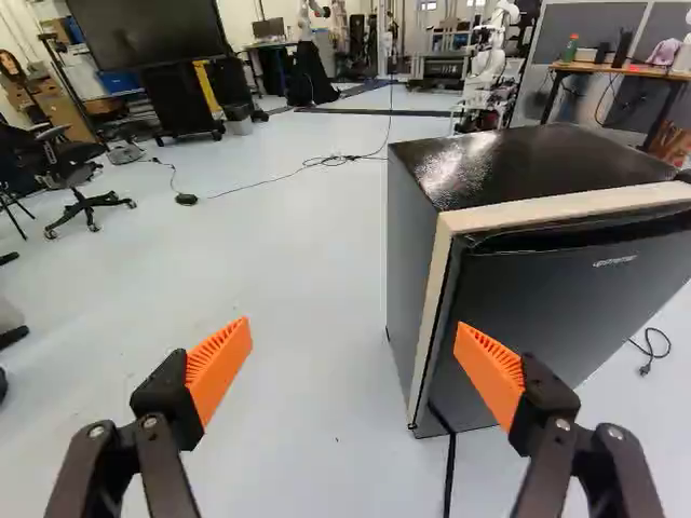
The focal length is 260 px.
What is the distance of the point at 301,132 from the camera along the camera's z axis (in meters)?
3.67

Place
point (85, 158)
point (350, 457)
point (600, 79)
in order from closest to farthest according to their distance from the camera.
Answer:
point (350, 457) → point (85, 158) → point (600, 79)

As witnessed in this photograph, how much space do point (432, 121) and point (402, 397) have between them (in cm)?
385.4

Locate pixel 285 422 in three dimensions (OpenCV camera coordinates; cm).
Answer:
(-24.8, 52.3, 88.6)

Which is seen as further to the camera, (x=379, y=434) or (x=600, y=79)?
(x=600, y=79)

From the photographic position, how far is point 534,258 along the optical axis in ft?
1.12

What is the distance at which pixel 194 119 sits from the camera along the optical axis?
3465 millimetres

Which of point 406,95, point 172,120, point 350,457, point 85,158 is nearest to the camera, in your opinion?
point 350,457

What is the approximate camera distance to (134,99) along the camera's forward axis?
12.711ft

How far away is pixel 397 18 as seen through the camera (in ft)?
19.29

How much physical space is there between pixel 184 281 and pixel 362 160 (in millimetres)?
2043

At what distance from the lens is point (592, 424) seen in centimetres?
83.5

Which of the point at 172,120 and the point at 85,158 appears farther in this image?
the point at 172,120

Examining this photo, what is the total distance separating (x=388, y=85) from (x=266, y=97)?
111.36 inches

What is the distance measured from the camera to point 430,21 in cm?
560.2

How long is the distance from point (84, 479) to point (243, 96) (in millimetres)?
4715

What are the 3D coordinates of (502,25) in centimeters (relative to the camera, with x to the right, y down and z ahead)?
(120.6, -205.4, 204.6)

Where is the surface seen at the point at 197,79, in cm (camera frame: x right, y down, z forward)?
(-203.4, -245.6, 316.9)

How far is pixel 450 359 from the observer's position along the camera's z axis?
0.50 m

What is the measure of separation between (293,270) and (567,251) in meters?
1.31

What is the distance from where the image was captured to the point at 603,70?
201.0 cm

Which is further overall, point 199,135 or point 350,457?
point 199,135

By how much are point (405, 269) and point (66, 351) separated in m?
1.61
